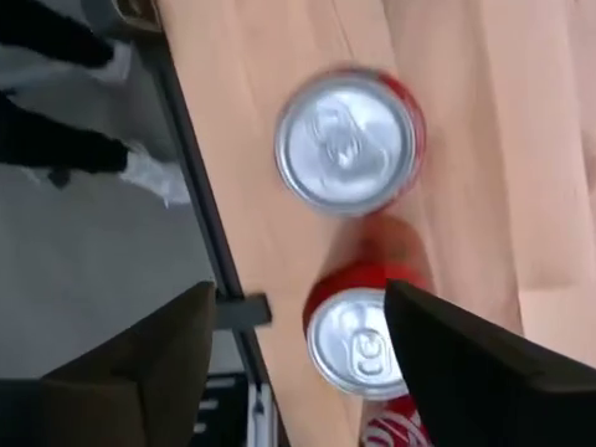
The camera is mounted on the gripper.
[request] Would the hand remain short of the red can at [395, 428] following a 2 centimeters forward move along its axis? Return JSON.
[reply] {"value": true}
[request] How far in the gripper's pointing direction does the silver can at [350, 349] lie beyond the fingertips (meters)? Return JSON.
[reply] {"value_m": 0.052}
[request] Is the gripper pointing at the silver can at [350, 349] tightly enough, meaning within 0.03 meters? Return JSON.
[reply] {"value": false}
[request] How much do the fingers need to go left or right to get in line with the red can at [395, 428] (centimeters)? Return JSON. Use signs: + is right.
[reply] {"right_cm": 5.1}
